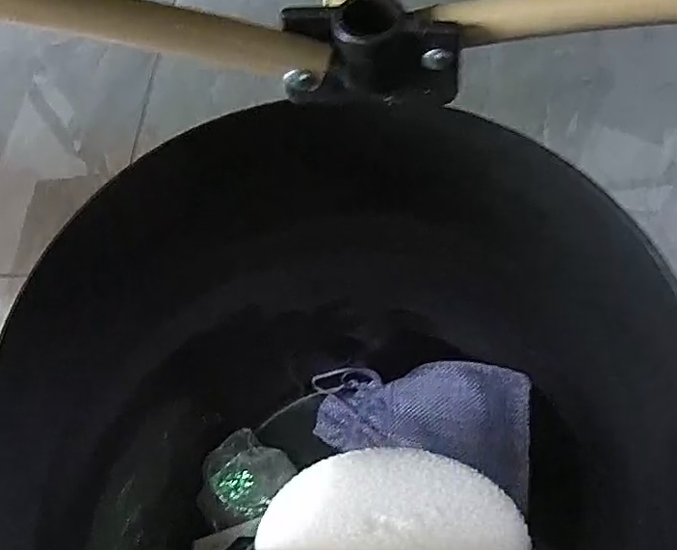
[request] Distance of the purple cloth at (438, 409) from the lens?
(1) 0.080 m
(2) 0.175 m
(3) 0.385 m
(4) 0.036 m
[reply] (3) 0.385 m
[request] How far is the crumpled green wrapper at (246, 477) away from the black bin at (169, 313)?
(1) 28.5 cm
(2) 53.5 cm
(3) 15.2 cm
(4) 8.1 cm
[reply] (3) 15.2 cm
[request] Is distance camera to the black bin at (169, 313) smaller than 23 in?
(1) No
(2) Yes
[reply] (2) Yes
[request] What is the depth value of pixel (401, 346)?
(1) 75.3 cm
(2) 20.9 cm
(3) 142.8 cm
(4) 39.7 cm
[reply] (4) 39.7 cm
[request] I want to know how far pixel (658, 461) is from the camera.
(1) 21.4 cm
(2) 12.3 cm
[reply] (1) 21.4 cm
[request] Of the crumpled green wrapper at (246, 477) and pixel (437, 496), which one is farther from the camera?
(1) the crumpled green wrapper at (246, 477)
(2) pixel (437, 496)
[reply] (1) the crumpled green wrapper at (246, 477)
